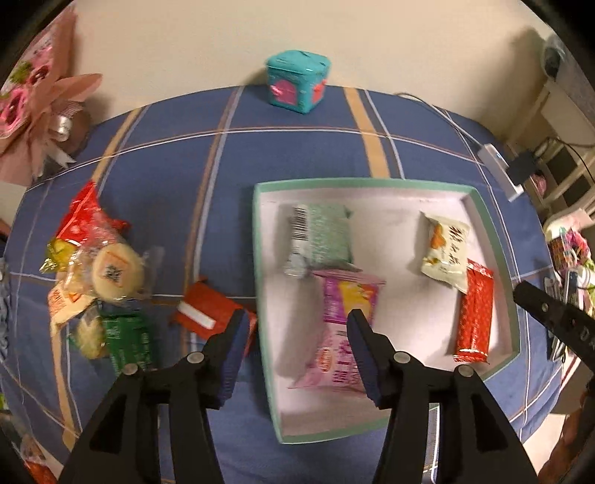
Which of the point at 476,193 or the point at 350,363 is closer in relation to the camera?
the point at 350,363

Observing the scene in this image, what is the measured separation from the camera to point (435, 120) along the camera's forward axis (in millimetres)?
332

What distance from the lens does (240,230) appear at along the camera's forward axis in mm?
225

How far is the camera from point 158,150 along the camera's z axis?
0.27 metres

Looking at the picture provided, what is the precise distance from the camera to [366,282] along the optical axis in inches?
7.20

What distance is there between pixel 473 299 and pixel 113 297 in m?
0.36

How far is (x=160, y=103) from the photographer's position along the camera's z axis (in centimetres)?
32.0

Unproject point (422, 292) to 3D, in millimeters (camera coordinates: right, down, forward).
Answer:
(130, 38, 209)

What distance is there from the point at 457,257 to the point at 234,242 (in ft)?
0.78

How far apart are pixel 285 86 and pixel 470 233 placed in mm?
328

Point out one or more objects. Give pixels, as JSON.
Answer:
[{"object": "pink pack", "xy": [343, 328]}]

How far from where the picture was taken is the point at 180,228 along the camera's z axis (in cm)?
22.3

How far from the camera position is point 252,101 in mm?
312

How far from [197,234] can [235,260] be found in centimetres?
5.3

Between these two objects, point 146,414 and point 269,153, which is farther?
point 269,153

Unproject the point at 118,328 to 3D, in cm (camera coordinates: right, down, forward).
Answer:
(-15.5, 6.3, 14.7)

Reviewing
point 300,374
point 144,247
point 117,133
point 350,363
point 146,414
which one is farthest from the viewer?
point 117,133

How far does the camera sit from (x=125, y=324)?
0.15 m
